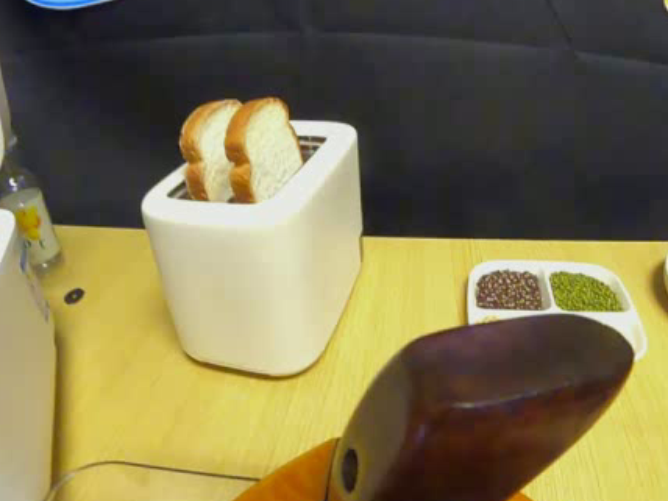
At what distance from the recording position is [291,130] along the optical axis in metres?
0.406

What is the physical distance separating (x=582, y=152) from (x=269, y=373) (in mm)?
522

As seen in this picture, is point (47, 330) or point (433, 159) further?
point (433, 159)

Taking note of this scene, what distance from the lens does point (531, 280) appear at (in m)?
0.481

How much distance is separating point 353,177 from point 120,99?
1.241 feet

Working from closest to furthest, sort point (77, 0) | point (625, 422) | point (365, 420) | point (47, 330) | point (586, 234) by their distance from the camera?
point (365, 420), point (625, 422), point (47, 330), point (77, 0), point (586, 234)

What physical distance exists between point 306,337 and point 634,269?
37.7 cm

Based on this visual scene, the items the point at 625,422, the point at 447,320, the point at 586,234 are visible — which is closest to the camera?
the point at 625,422

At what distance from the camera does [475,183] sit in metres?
0.652

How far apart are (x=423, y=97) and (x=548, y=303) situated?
330mm

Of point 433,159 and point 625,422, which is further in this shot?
point 433,159

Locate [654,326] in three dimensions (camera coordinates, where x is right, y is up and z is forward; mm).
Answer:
(304, -88, 403)

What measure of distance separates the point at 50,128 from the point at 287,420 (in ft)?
1.921

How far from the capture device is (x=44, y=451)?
285mm

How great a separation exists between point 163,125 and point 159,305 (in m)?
0.296

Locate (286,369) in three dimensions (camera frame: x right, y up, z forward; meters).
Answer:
(-0.039, -0.108, 0.392)

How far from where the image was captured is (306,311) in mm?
377

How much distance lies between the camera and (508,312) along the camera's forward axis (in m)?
0.438

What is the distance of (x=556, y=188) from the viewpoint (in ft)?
2.119

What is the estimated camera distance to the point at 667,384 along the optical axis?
33.8cm

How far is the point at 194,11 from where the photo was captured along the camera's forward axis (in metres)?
0.549

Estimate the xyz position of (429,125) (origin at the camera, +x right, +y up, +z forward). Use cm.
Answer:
(12.2, 18.1, 61.4)

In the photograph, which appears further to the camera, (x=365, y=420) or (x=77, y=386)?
(x=77, y=386)
